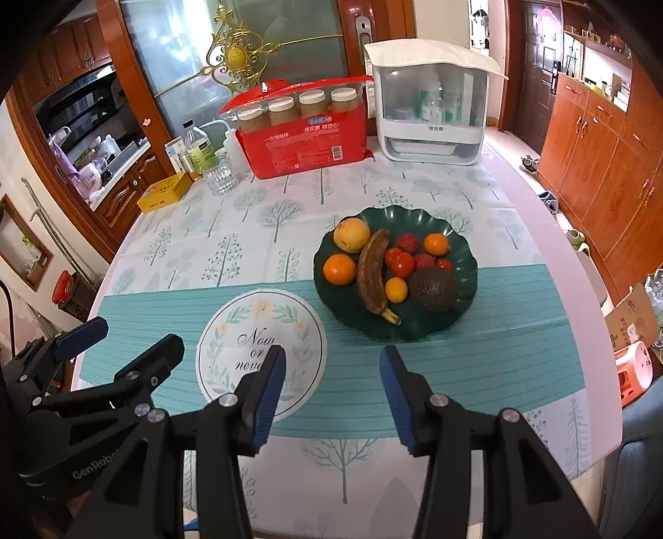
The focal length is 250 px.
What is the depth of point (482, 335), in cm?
29.6
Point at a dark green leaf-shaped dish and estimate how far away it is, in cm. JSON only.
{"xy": [344, 302], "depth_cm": 34.0}
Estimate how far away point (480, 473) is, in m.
0.20
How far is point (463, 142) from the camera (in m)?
0.45
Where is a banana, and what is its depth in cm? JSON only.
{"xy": [369, 268], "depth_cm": 33.4}
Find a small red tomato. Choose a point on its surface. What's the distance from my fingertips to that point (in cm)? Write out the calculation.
Where the fingertips would meet: at (334, 355), depth ≈ 12.9 cm
Small red tomato: at (404, 264), depth ≈ 32.6 cm
Ahead = object depth − fingertip depth = 32.6 − 12.9 = 19.7 cm
Right of the fingertips ≈ 9.4 cm
Down from the fingertips ≈ -6.4 cm
Distance = √(ahead² + right² + down²) = √(19.7² + 9.4² + (-6.4)²) = 22.7 cm
